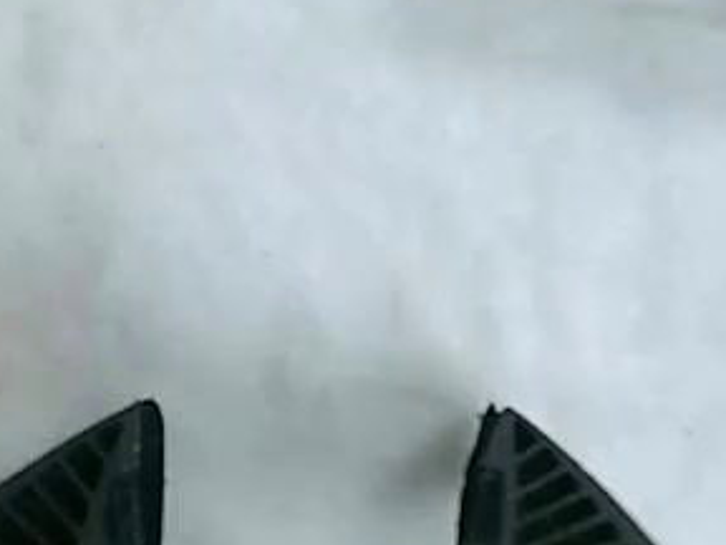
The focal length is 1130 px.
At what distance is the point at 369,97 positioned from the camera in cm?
12.0

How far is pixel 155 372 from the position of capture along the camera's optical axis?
0.397ft

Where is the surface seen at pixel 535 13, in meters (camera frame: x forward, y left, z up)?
(0.121, -0.018, 0.026)

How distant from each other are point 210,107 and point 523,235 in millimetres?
36

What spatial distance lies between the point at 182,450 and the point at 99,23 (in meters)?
0.046

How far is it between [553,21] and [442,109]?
0.047 feet

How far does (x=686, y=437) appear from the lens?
0.129 meters

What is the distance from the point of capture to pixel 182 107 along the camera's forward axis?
0.386ft

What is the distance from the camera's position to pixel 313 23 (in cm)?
11.8

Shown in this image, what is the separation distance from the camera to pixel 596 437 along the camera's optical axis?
0.419 feet

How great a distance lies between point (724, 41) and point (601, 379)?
0.037 metres

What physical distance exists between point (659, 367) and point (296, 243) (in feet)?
0.138

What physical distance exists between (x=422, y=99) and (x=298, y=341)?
29 mm

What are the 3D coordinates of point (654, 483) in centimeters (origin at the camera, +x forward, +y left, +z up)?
(12.9, -3.2, -2.3)

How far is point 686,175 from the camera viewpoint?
125 millimetres

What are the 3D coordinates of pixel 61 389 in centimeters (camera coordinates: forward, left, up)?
(12.0, 3.3, -1.3)

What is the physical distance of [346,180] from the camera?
121 millimetres

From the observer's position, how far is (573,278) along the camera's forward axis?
0.125 metres
